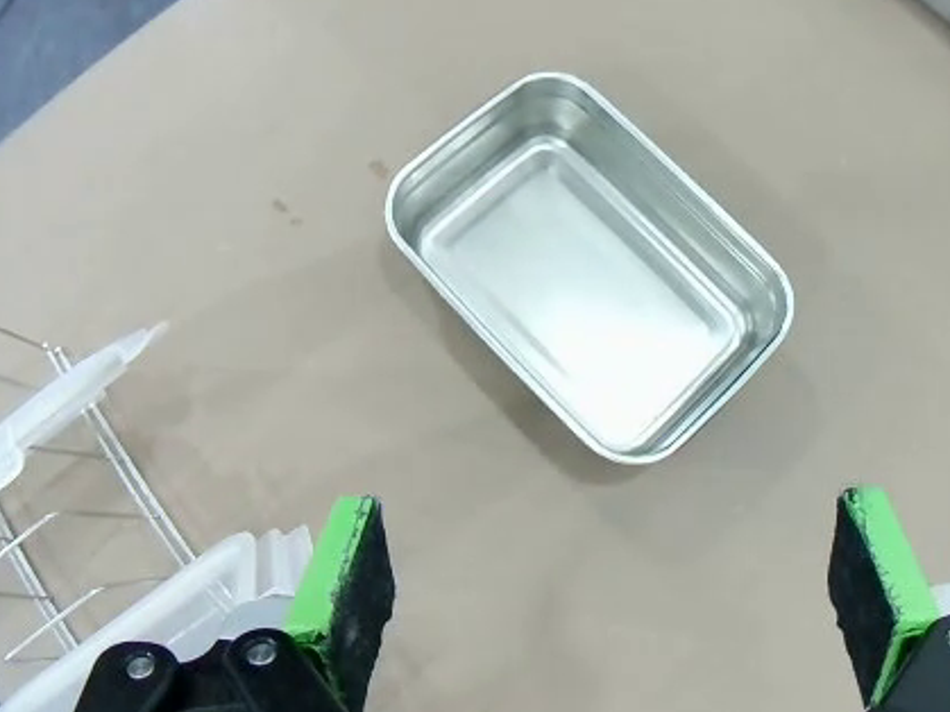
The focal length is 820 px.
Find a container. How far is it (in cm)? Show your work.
Position in the image: (622, 295)
Endpoints: (498, 352), (679, 170)
Size in pixels = √((679 − 498)² + (352 − 170)²) = 257 px
Real size ≈ 12.8 cm
Depth = focal length × real size ÷ size in pixels = 820 × 12.8 ÷ 257 = 40.8 cm
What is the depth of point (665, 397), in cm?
41.9
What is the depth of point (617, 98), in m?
0.471
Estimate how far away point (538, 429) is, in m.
0.409
